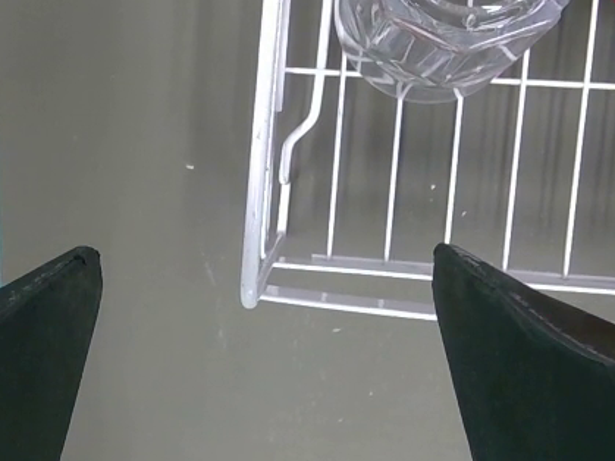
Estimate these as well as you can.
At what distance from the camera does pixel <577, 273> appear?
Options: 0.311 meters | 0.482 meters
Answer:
0.311 meters
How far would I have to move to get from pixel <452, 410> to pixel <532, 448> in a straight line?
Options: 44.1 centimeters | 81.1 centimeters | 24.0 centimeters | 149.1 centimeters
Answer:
24.0 centimeters
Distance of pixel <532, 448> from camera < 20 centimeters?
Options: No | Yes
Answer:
Yes
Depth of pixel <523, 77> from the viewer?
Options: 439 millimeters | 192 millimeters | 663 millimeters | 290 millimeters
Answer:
290 millimeters
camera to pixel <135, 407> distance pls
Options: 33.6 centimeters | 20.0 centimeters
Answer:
33.6 centimeters
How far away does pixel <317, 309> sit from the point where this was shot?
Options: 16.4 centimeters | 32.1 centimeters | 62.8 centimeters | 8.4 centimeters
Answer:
32.1 centimeters
